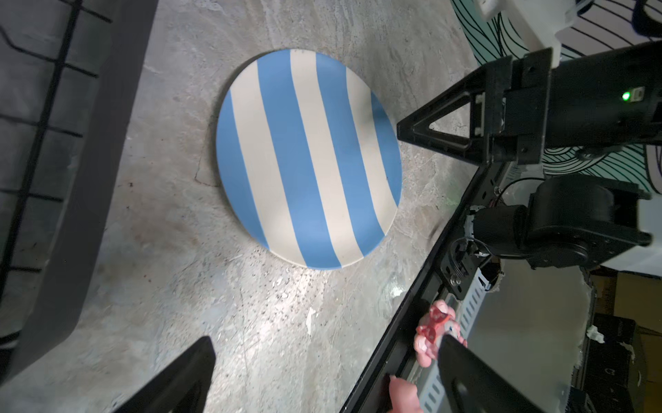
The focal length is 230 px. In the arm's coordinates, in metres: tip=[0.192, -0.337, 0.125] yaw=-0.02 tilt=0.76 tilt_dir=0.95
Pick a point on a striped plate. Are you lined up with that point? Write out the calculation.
Striped plate: pixel (309, 151)
Going straight down, the gripper lands at: (258, 294)
Error right in the image ≈ 0.045 m
Error up in the image ≈ 0.125 m
Image right, in the arm's axes = (cos(yaw), sin(yaw)) = (cos(-0.02), sin(-0.02)) = (1.000, -0.020)
Image up, in the arm's axes = (-sin(yaw), cos(yaw)) = (0.020, 1.000)
Move = error right × image right + error up × image up = 0.045 × (1.000, -0.020) + 0.125 × (0.020, 1.000) = (0.048, 0.124) m
Goal = tip + move = (0.192, -0.337) + (0.048, 0.124) = (0.240, -0.213) m
Distance to move = √(0.048² + 0.124²) = 0.133 m
Lined up (within 0.02 m)? 0.133 ≥ 0.02, so no
